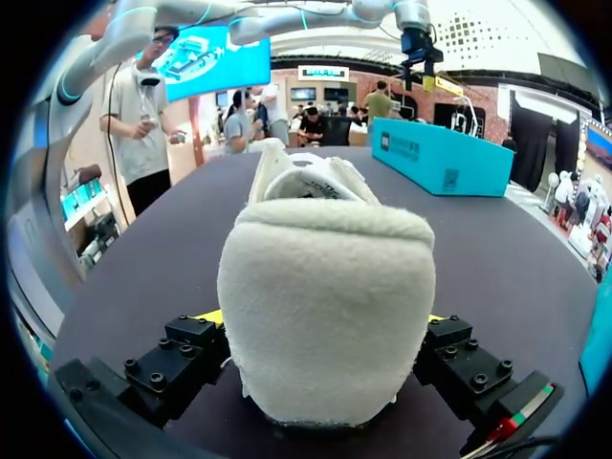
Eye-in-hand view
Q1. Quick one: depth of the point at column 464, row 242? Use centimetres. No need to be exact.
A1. It's roughly 22 centimetres from the lens.

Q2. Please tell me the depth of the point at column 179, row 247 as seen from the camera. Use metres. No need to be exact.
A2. About 0.22 metres from the camera.

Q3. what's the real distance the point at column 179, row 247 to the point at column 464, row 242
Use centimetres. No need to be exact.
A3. 39 centimetres or so.

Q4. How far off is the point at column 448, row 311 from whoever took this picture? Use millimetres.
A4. Depth: 141 millimetres.

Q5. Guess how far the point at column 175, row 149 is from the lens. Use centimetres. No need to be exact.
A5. Roughly 289 centimetres from the viewpoint.

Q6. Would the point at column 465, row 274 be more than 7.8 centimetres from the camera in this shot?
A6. Yes

